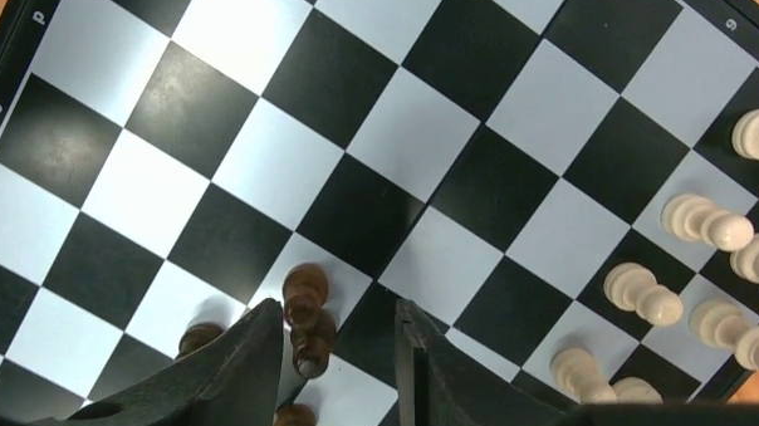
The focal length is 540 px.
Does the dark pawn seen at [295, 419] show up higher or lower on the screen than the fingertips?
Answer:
Lower.
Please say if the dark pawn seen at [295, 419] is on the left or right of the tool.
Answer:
Left.
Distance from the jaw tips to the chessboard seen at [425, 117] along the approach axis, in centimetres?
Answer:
6.0 cm.
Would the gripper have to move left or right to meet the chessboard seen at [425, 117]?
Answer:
Right.
